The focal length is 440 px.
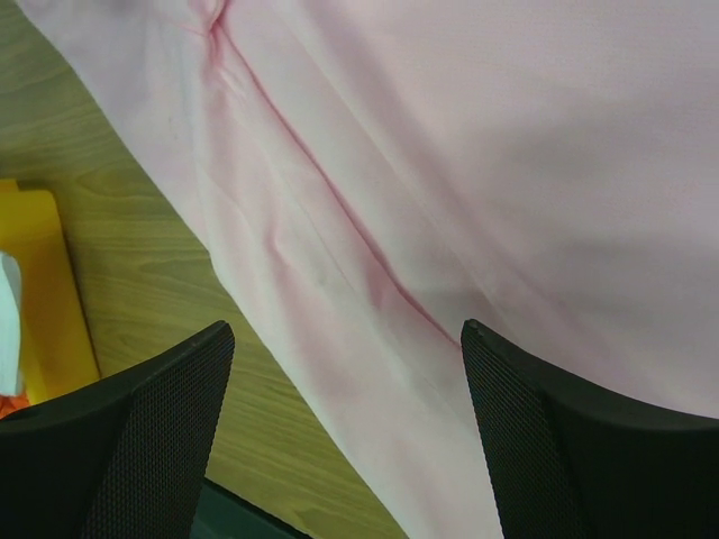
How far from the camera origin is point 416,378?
21.2 centimetres

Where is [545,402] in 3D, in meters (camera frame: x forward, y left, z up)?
(0.081, -0.034, -0.024)

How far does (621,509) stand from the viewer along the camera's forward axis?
2.37 inches

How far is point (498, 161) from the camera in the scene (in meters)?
0.164

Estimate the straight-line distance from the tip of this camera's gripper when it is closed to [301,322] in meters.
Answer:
0.097

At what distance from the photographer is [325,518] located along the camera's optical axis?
286mm

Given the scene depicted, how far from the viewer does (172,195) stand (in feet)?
0.908

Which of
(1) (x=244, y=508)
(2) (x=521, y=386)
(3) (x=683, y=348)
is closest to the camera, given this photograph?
(2) (x=521, y=386)

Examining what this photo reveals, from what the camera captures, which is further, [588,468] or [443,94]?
[443,94]

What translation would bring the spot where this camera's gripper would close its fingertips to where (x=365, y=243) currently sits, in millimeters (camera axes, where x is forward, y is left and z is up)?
(57, -7, 33)

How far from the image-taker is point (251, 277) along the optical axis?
253 millimetres

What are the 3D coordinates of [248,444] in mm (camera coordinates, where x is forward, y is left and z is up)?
(314, 81, -123)

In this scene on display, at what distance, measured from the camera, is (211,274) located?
11.25 inches

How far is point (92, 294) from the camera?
15.54 inches

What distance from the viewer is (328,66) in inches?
7.54

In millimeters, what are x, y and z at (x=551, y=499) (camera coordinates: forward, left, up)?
(79, -34, -41)

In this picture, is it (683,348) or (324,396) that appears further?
(324,396)

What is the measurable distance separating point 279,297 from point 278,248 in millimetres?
28

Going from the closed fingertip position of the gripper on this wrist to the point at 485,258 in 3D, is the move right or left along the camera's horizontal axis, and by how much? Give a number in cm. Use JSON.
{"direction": "right", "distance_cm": 5.5}

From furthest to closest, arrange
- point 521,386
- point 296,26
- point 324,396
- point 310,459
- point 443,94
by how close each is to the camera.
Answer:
point 310,459 > point 324,396 > point 296,26 > point 443,94 > point 521,386

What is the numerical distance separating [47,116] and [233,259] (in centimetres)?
24.1

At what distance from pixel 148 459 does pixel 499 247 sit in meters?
0.136

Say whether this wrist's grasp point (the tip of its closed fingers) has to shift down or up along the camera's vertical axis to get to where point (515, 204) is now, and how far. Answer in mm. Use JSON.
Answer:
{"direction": "up", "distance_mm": 45}

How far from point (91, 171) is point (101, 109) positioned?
58mm

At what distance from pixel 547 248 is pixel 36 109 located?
1.363ft

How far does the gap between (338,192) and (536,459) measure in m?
0.149

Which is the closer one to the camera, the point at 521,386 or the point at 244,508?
the point at 521,386
